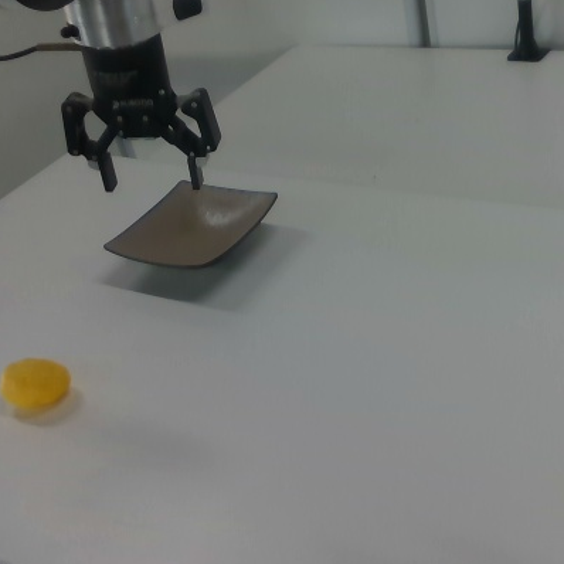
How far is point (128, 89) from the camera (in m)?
0.81
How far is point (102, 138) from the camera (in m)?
0.86
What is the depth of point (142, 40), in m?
0.80
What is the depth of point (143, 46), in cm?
80.7
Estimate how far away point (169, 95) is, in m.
0.84
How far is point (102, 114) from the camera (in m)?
0.85
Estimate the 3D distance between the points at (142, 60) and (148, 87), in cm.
2.7
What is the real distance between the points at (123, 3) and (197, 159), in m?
0.18
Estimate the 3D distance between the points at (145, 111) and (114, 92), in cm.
4.2
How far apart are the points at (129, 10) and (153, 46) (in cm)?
4.8
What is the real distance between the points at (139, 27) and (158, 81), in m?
0.06
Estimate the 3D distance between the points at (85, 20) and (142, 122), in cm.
11.7
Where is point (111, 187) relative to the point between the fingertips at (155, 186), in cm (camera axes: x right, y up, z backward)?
-4.4, -0.2, 0.7
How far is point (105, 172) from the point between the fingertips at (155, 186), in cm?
5.2
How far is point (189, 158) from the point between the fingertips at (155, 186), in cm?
5.8
